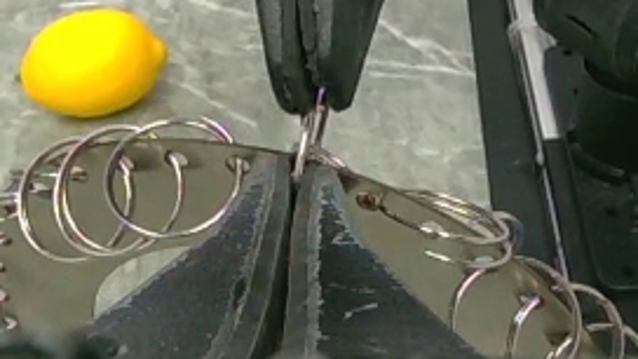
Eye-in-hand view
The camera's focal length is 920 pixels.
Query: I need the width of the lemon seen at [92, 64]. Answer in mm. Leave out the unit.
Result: 87
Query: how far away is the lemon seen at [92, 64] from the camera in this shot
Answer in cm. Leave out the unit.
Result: 56.1
